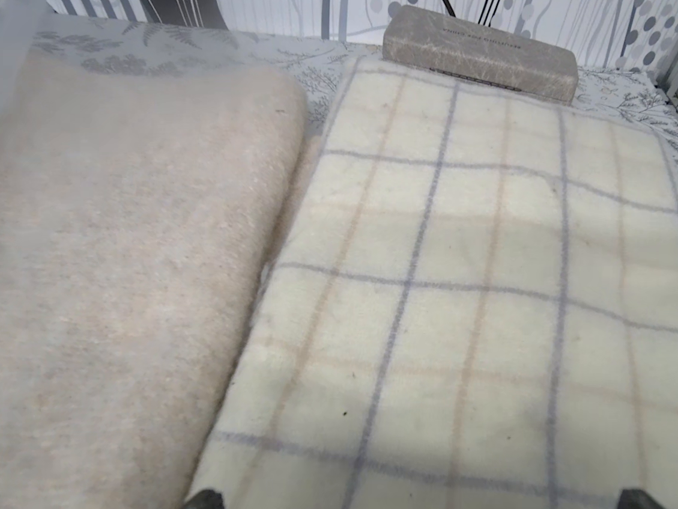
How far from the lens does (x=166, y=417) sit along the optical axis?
0.468 ft

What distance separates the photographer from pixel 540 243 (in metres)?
0.168

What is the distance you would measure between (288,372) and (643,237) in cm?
16.8

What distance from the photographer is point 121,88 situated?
0.874ft

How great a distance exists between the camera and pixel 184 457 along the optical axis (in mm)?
136

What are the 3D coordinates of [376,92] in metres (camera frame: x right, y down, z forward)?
(0.024, -0.087, 0.241)

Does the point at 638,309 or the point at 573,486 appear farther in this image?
the point at 638,309

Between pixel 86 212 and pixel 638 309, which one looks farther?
pixel 86 212

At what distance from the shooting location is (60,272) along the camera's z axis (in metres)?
0.188

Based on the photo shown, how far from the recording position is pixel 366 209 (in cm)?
19.2

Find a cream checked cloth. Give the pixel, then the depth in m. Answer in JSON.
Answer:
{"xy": [473, 328], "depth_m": 0.150}

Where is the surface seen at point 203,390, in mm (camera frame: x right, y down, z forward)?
(-45, 44, 150)

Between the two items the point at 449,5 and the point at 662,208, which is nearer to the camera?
the point at 662,208

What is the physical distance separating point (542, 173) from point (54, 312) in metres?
0.219

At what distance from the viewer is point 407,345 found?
151mm

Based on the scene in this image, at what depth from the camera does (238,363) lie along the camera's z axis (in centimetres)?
16.1

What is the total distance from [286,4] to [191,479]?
40.9cm

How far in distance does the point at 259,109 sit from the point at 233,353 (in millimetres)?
133
